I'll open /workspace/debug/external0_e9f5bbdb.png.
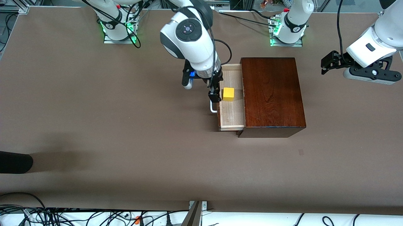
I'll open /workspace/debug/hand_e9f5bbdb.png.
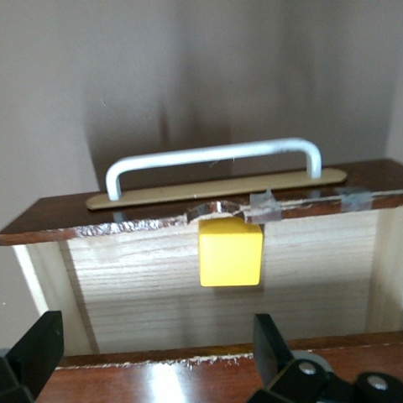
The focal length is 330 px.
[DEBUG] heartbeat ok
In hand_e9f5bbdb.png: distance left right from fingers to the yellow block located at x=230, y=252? It comes to 2 in to the right.
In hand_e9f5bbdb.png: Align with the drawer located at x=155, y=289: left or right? From what I can see, left.
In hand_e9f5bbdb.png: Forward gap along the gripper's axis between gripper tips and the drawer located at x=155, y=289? 6 in in the pointing direction.
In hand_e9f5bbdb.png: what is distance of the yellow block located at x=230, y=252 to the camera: Roughly 10 in.
